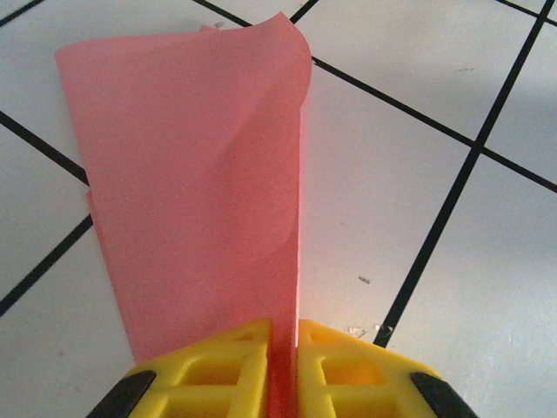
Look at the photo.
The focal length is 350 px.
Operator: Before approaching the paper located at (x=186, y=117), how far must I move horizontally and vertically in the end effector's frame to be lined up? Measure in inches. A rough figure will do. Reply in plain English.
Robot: The in-plane displacement from the gripper axis to the paper located at (x=186, y=117) amounts to 1 in left and 2 in up.
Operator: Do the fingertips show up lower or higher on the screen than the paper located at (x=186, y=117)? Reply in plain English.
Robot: The fingertips are lower in the picture.
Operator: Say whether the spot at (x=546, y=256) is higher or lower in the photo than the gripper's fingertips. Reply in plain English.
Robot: In the photo, the spot at (x=546, y=256) appears higher than the gripper's fingertips.
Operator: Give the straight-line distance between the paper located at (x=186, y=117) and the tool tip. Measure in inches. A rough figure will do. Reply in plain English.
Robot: Measured at the fingertips, my distance to the paper located at (x=186, y=117) is 3 in.
